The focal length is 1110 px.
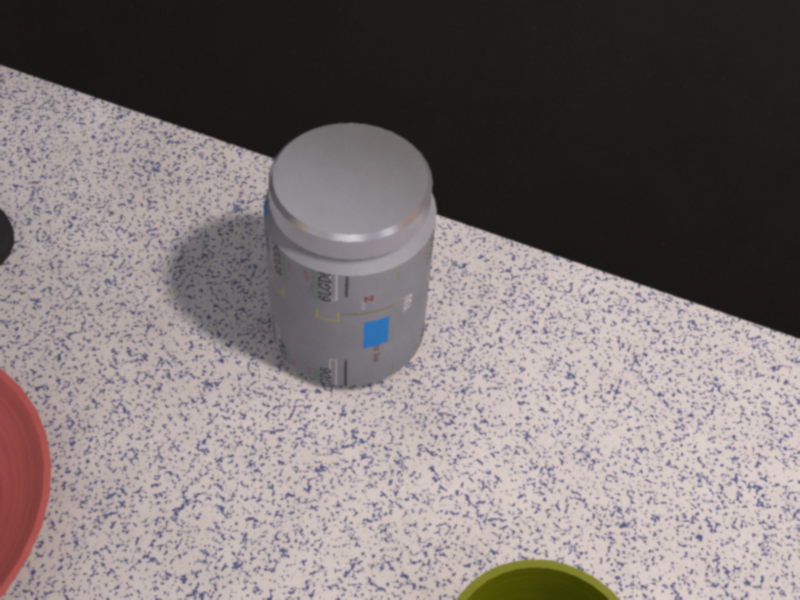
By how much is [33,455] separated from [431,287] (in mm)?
210

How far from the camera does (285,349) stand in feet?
1.717

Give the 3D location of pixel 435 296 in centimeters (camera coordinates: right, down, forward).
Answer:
(1.8, -0.2, 56.6)

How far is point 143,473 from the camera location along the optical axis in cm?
49.6

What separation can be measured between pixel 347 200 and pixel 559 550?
0.177 meters

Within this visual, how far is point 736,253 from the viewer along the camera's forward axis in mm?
938

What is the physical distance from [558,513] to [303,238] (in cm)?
16.8

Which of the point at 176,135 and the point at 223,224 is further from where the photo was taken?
the point at 176,135

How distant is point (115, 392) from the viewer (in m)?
0.522

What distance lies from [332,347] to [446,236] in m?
0.121

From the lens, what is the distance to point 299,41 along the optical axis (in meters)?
0.961

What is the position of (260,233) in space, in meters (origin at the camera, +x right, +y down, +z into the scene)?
(-0.074, -0.035, 0.587)

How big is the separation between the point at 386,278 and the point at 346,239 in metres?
0.030

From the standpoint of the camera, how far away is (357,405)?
52.4 cm

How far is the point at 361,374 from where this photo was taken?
517 mm

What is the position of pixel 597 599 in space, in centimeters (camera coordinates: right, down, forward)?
(6.8, 10.3, 38.2)

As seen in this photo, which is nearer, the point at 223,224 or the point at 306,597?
the point at 306,597

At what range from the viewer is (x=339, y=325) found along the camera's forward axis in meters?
0.486

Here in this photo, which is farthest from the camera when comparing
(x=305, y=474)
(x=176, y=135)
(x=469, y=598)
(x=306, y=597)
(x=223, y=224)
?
(x=176, y=135)

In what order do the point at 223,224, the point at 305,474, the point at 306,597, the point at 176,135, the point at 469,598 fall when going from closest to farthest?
the point at 469,598
the point at 306,597
the point at 305,474
the point at 223,224
the point at 176,135

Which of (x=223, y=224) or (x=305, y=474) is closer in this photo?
(x=305, y=474)

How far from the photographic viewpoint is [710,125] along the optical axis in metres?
0.853

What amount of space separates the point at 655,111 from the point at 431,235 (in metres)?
0.446
